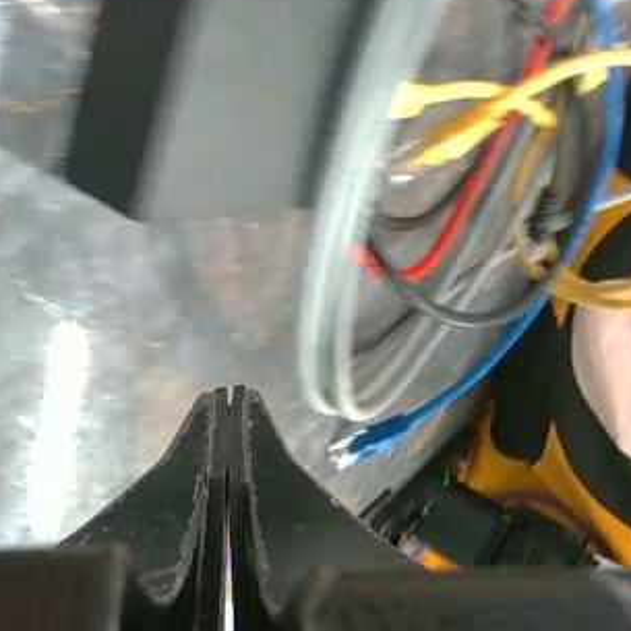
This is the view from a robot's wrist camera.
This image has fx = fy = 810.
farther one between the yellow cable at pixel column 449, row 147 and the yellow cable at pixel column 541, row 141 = The yellow cable at pixel column 541, row 141
